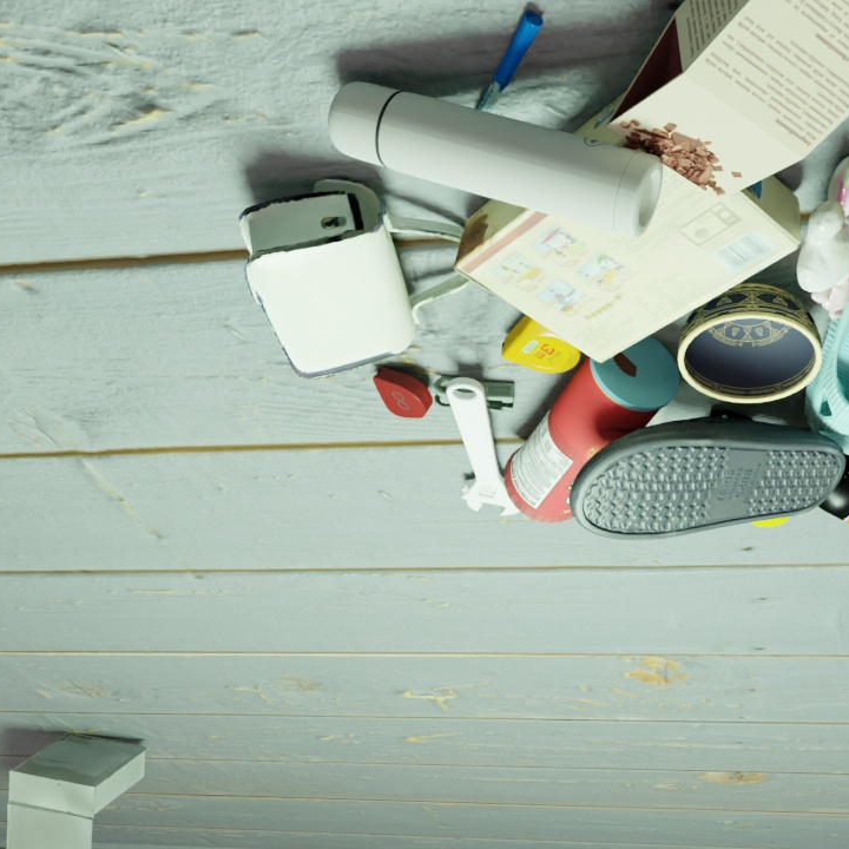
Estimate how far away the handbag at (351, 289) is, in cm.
85.0
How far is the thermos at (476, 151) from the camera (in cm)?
70.3
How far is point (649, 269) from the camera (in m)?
0.765
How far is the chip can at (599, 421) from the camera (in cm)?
98.5
